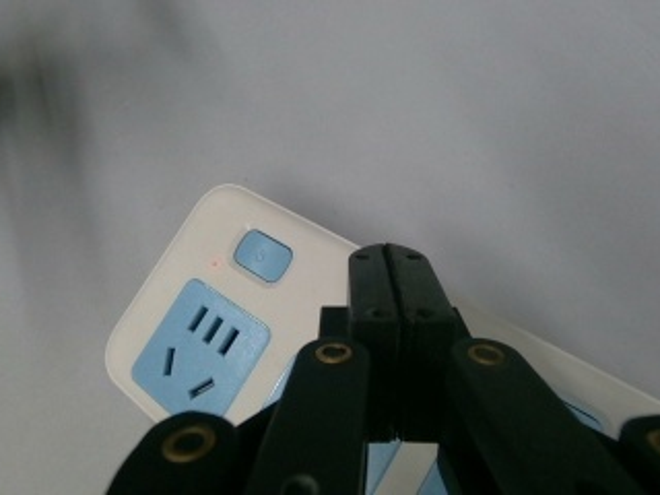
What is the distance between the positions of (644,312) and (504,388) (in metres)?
0.084

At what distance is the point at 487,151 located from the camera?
149 mm

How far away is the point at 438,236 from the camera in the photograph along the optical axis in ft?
0.475

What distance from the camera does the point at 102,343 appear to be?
6.90 inches

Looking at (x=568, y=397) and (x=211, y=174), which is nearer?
(x=568, y=397)

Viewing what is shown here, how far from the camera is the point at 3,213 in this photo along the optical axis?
0.219 metres

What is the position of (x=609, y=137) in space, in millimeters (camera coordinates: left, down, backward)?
(-87, -34, -137)

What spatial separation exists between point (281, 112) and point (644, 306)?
14.2 centimetres

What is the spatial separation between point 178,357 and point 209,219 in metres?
0.042

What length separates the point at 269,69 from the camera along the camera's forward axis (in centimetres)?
19.3

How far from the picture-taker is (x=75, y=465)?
162 mm

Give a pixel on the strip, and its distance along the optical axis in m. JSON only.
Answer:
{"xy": [170, 341], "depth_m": 0.130}

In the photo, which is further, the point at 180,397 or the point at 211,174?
the point at 211,174

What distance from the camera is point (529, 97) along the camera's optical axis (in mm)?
150

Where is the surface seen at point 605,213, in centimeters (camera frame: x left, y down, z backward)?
(-8.1, -1.0, -13.1)

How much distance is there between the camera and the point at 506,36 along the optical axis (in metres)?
0.161

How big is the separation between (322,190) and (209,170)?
53mm

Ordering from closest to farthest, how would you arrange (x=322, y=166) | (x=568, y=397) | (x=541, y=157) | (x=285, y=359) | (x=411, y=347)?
(x=411, y=347)
(x=568, y=397)
(x=285, y=359)
(x=541, y=157)
(x=322, y=166)
